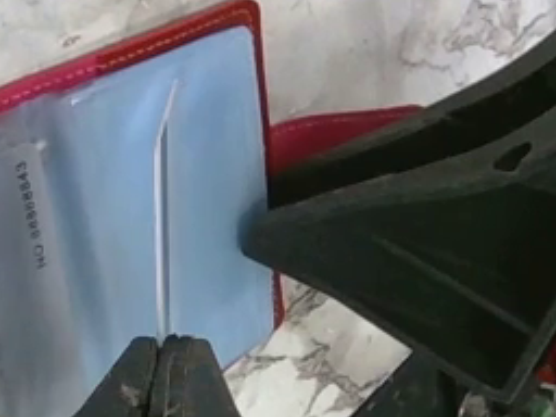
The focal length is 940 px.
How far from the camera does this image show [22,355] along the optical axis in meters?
0.215

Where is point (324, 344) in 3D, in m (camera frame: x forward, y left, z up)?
(0.327, -0.016, -0.047)

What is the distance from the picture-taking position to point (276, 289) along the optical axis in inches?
11.45

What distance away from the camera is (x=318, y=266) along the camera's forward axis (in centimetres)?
25.0

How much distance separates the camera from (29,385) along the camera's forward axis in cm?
21.9

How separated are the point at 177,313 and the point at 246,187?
40 mm

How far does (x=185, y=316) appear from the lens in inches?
9.98

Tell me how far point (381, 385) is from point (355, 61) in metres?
0.131

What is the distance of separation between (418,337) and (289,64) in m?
0.091

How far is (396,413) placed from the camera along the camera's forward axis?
14.99 inches

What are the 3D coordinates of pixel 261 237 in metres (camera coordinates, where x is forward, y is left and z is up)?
(0.253, 0.005, -0.008)

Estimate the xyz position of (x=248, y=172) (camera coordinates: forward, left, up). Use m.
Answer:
(0.259, 0.009, 0.010)

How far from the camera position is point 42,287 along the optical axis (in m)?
0.217

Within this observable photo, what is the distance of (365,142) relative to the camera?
261 millimetres

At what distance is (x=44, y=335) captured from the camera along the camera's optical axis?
0.220m

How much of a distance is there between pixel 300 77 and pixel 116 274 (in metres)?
0.092

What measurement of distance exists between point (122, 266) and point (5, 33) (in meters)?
0.064

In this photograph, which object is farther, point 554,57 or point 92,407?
point 554,57

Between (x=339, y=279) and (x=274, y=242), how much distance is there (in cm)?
2.0
